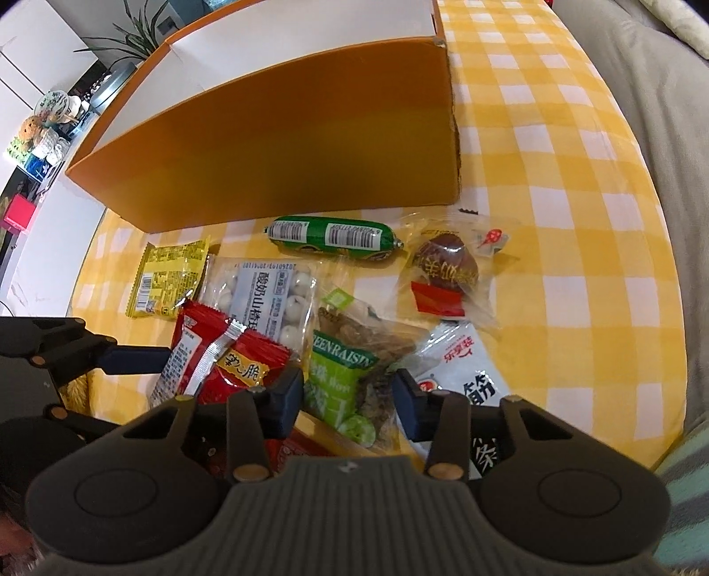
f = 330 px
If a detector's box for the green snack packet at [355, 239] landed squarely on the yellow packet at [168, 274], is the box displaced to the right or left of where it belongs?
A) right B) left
B)
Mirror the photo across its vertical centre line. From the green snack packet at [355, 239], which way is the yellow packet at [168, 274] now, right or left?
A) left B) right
B)
